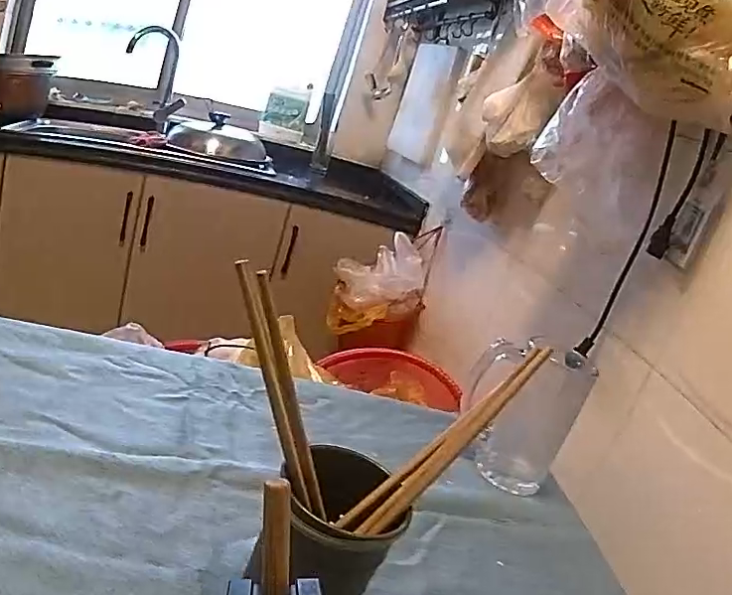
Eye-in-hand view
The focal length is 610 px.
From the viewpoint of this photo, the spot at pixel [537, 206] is 109.0 centimeters away.
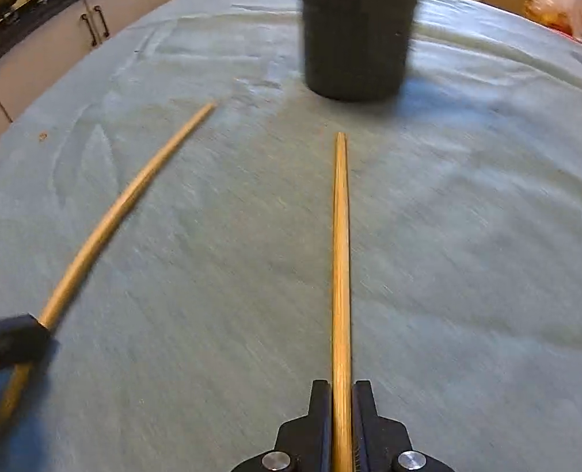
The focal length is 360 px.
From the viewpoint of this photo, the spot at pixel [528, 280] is 13.6 centimeters away.
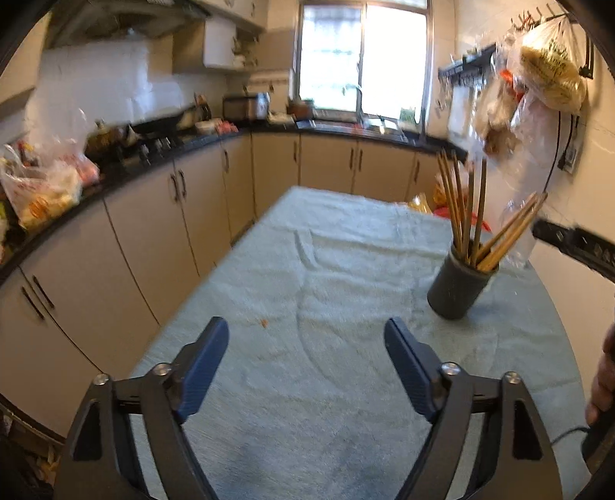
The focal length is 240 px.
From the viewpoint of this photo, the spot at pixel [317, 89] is 178.8 centimeters away.
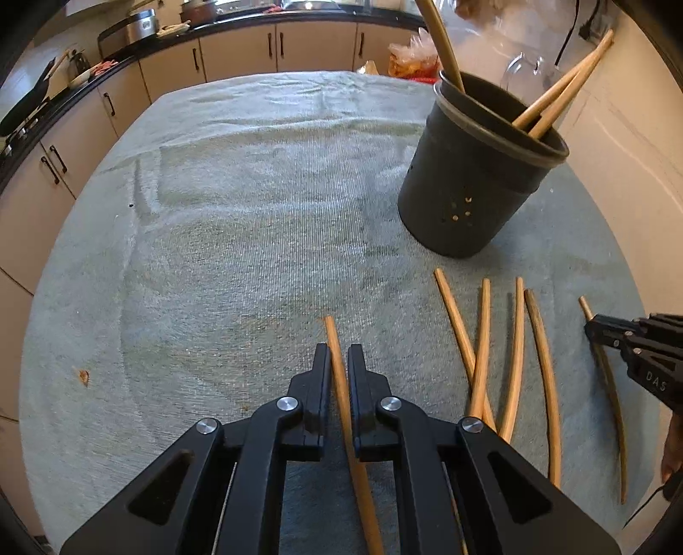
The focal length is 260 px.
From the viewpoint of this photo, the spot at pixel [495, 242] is 17.8 centimeters away.
